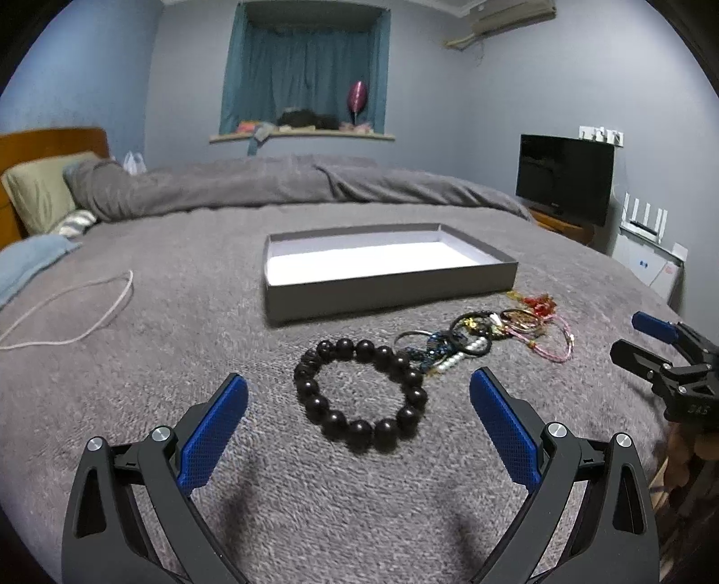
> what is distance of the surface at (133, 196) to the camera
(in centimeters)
70.0 cm
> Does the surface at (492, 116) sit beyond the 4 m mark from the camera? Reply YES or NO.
NO
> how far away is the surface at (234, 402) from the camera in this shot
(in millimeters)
93 mm
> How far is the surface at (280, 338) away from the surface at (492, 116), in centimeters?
251.0 cm
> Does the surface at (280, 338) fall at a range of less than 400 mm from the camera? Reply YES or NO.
YES
